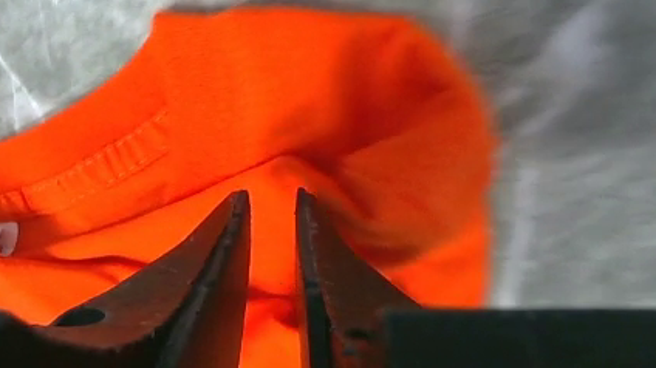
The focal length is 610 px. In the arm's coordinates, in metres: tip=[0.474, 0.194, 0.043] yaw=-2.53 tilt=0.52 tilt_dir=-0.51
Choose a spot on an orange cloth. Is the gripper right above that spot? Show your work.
Orange cloth: pixel (268, 101)
Spot straight below the gripper: (287, 180)
Error right in the image ≈ -0.005 m
Error up in the image ≈ 0.022 m
Image right, in the arm's axes = (cos(yaw), sin(yaw)) = (cos(-2.53), sin(-2.53)) = (-0.819, -0.574)
Image up, in the arm's axes = (-sin(yaw), cos(yaw)) = (0.574, -0.819)
Move = error right · image right + error up · image up = -0.005 · (-0.819, -0.574) + 0.022 · (0.574, -0.819) = (0.017, -0.015) m
Goal = tip + move = (0.474, 0.194) + (0.017, -0.015) = (0.491, 0.179) m
Distance to move = √(0.017² + (-0.015)²) = 0.023 m
Lined up (within 0.02 m)? 0.023 ≥ 0.02, so no
